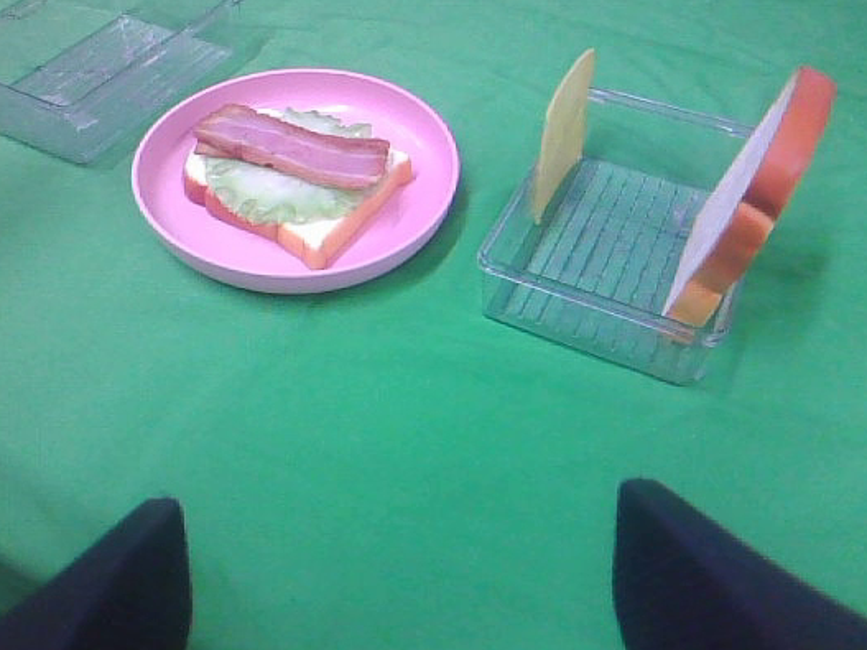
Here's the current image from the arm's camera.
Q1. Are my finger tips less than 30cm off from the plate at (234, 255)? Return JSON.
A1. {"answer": false}

